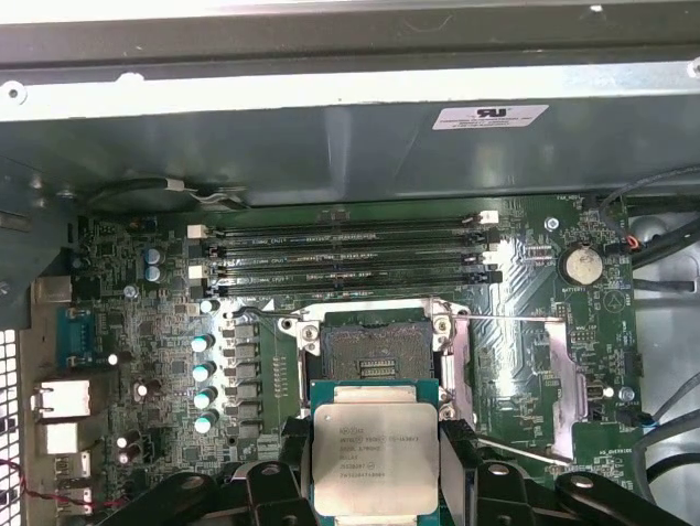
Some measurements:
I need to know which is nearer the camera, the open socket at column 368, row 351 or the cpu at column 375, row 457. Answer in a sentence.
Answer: Checking the open socket at column 368, row 351 against the cpu at column 375, row 457, the one with less depth is the cpu.
